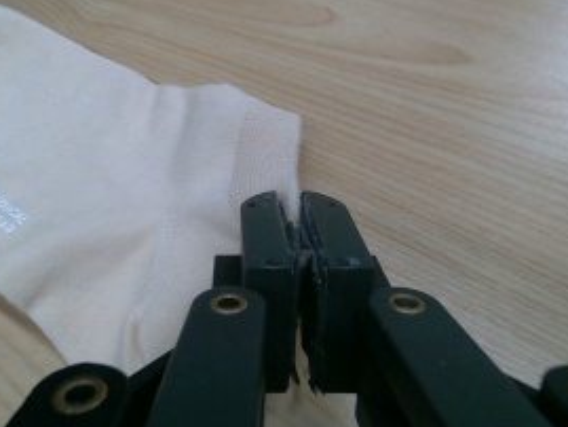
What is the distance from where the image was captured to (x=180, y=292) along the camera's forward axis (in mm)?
97

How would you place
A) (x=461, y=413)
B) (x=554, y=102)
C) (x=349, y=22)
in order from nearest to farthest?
(x=461, y=413)
(x=554, y=102)
(x=349, y=22)

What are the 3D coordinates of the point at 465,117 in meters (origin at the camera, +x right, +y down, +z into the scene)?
(0.056, -0.030, 0.147)

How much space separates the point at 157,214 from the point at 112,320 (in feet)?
0.092

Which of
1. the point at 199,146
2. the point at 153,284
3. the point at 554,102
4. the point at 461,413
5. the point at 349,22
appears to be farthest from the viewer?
the point at 349,22

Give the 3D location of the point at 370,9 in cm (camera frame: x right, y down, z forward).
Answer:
(3.3, -7.8, 17.6)

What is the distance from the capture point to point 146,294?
0.098 meters

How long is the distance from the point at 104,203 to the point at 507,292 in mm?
106

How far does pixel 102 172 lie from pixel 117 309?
0.155ft

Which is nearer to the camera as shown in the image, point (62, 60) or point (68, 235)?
point (68, 235)

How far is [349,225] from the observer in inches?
3.48

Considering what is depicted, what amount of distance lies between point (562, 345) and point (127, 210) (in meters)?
0.110

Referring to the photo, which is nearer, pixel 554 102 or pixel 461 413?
pixel 461 413

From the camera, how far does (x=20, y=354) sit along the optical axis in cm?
11.6

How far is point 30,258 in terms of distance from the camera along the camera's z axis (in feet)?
0.350

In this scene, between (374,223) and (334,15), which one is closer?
(374,223)

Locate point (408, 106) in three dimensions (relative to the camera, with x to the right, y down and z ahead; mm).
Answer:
(40, -35, 151)

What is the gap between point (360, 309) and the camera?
0.251 feet

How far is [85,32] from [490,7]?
0.513 feet

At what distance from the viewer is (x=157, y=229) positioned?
0.356 ft

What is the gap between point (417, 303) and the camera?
7.3 centimetres

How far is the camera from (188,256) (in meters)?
0.102

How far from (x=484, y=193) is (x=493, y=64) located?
52 mm
